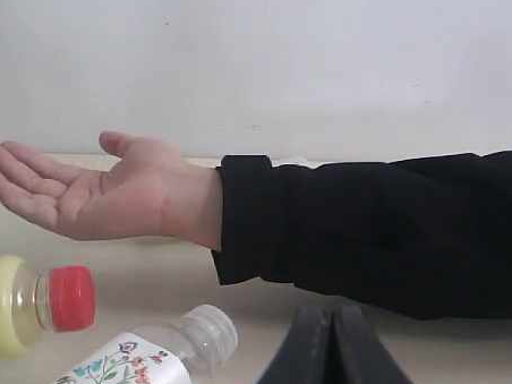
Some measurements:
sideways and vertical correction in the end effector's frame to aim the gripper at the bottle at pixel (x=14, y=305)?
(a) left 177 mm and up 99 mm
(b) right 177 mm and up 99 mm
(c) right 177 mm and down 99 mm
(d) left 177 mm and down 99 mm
(d) left 177 mm and down 99 mm

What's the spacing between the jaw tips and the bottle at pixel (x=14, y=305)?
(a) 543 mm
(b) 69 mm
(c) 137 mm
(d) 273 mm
(d) 273 mm

